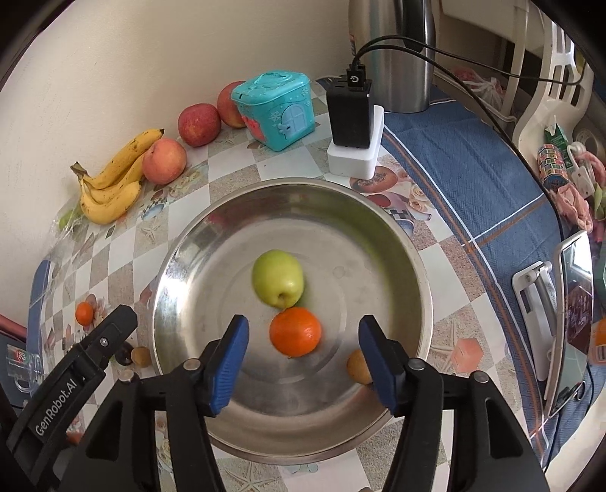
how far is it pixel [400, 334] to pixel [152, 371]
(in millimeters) 245 mm or so.
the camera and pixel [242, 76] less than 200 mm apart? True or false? false
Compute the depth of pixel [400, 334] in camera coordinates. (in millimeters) 153 mm from the camera.
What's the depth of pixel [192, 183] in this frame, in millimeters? Maybe 285 mm.
